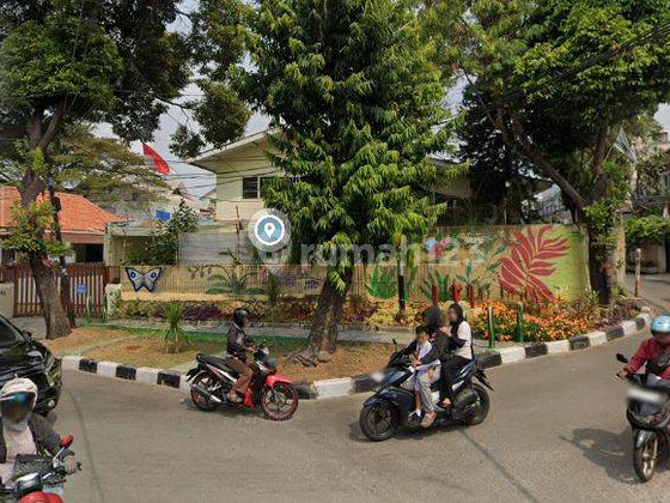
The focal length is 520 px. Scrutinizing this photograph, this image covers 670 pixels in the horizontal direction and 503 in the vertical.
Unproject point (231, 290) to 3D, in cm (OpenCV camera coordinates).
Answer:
(-289, 110, 1496)

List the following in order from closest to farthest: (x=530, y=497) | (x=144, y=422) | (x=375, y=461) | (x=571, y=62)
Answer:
(x=530, y=497) < (x=375, y=461) < (x=144, y=422) < (x=571, y=62)

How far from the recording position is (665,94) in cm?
1136

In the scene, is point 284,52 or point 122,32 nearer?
point 284,52

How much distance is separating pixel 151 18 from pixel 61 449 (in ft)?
41.1

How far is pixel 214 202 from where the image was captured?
19955 mm

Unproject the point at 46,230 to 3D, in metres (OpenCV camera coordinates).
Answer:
(-6.29, -0.46, 11.88)

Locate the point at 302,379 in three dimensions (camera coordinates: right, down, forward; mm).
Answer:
(-488, 1926, 7957)

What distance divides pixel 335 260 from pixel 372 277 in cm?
634

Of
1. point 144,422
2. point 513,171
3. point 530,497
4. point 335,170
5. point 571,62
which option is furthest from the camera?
point 513,171

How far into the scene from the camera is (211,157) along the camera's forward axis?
777 inches

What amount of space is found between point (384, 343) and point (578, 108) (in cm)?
709

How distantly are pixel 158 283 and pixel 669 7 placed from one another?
1479 centimetres

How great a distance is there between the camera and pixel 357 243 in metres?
7.88

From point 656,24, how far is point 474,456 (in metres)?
10.4

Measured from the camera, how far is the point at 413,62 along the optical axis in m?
7.91

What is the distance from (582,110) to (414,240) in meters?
6.37

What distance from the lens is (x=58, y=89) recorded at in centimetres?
1089

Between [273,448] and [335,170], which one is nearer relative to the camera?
[273,448]

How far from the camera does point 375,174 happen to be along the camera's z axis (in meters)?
7.36

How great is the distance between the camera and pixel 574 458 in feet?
15.4

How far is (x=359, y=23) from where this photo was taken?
754cm
